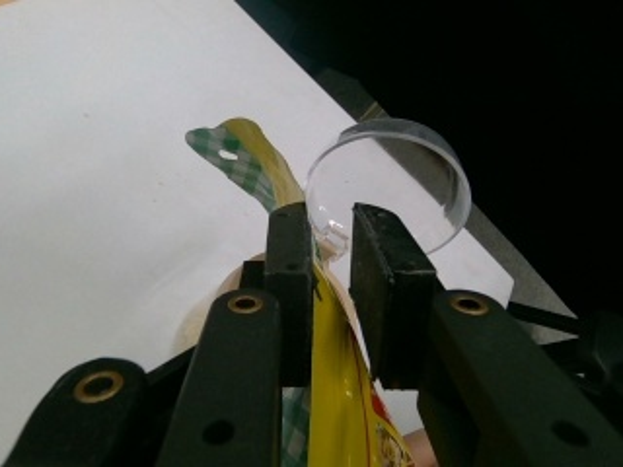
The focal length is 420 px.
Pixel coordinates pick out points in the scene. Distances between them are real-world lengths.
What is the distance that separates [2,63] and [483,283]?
1.540 feet

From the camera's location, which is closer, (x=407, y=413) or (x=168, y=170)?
(x=168, y=170)

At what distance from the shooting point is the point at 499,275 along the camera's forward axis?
0.48 metres

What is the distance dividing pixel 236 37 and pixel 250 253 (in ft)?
0.75

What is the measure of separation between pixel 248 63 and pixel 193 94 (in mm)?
78

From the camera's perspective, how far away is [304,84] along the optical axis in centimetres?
44.0

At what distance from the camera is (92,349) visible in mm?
246

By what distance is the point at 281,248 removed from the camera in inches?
3.49

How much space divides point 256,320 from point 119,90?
318 millimetres

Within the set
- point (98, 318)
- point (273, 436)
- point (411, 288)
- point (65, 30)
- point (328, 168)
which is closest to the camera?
point (273, 436)

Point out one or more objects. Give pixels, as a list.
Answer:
- yellow foil [343, 388]

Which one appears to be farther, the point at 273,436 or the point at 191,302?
the point at 191,302

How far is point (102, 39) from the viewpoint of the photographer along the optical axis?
1.096 feet

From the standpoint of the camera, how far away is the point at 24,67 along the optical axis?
0.29 meters

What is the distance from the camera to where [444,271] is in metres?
0.43

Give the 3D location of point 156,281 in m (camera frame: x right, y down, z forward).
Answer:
(-0.105, 0.032, 0.282)

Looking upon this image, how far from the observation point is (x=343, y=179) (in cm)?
21.5

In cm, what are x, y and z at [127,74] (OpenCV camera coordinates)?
(-14.9, -12.9, 33.3)
